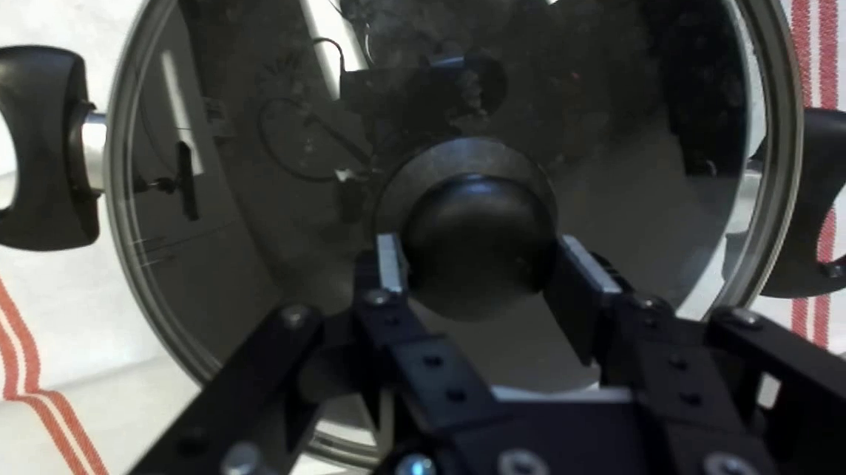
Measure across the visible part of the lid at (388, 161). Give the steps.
Real size ≈ 24.5 cm
Opposite edges: (109, 161), (796, 161)
Size in the image = 796 - 109 = 687 px
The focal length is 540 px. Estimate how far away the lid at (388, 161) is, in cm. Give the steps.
Depth = focal length × real size / size in the image = 540 × 24.5 / 687 = 19.3 cm
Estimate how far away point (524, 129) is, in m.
0.183
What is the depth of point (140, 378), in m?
0.387
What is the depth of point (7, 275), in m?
0.358
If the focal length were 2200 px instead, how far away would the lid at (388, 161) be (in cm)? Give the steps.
Depth = focal length × real size / size in the image = 2200 × 24.5 / 687 = 78.5 cm
